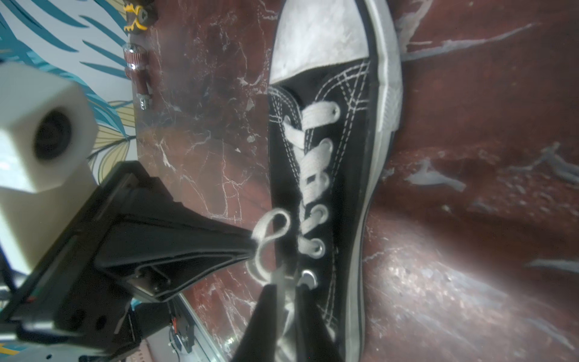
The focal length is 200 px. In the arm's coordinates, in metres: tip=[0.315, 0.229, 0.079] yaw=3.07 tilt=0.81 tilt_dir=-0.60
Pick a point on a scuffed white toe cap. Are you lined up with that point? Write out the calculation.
Scuffed white toe cap: at (320, 35)
Going straight down, the gripper lands at: (307, 278)
Offset right in the image ≈ 0.003 m
Offset up in the image ≈ 0.114 m
Image right, in the arm's axes = (cos(yaw), sin(yaw)) = (cos(3.07), sin(3.07)) = (-0.997, 0.072)
Image up, in the arm's axes = (-sin(yaw), cos(yaw)) = (-0.072, -0.997)
Move = offset right · image right + offset up · image up = 0.003 · (-0.997, 0.072) + 0.114 · (-0.072, -0.997) = (-0.011, -0.113) m
Goal = tip + move = (0.315, 0.229) + (-0.011, -0.113) = (0.304, 0.116) m
Distance to move = √((-0.011)² + (-0.113)²) = 0.114 m
Lined up (within 0.02 m)? 0.114 ≥ 0.02, so no
